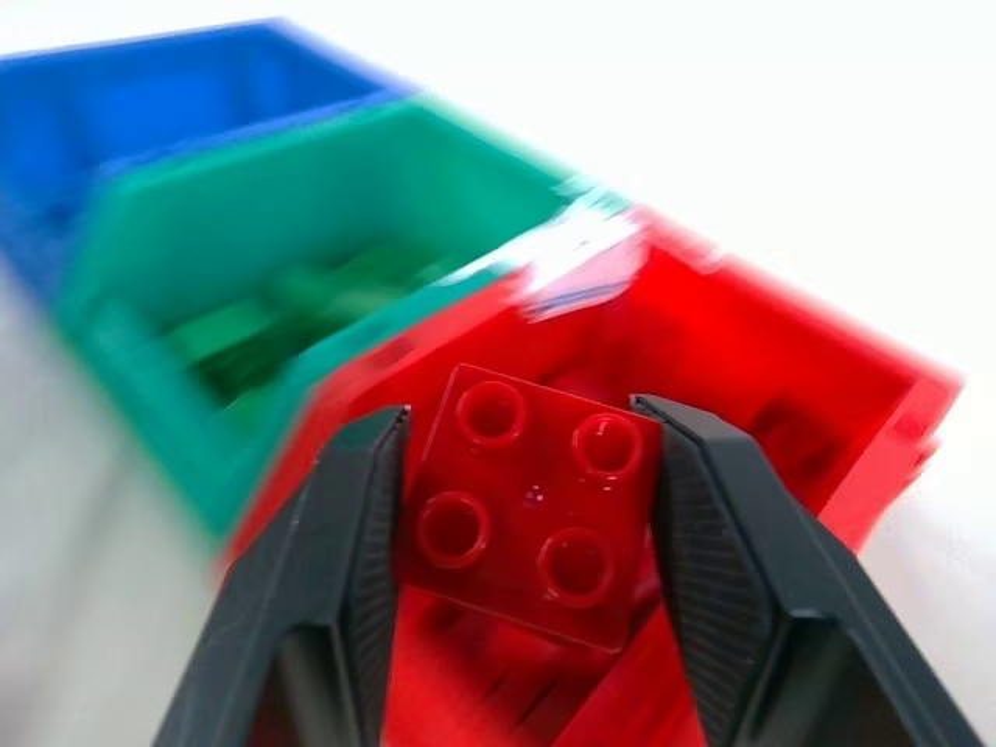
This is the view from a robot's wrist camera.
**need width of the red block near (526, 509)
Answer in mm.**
It measures about 32 mm.

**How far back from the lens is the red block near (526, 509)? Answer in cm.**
It's roughly 8.2 cm from the lens.

